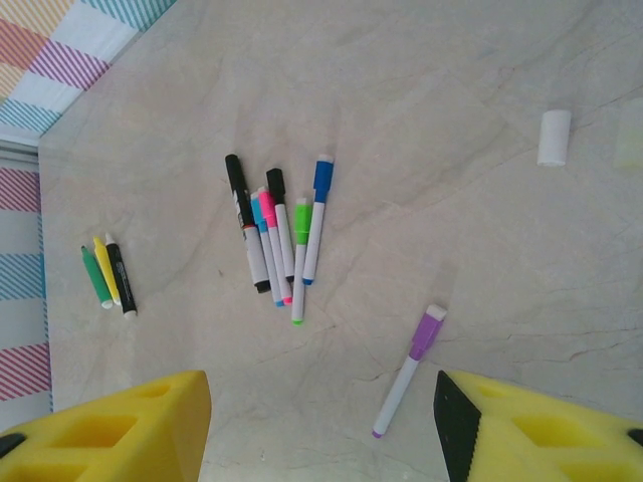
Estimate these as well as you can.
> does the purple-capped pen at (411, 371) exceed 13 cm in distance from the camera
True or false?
True
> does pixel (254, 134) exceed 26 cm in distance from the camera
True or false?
True
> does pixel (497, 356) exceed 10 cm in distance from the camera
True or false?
True
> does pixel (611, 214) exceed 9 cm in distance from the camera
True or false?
True
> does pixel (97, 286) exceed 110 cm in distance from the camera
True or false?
False
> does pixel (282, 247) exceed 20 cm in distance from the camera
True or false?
True
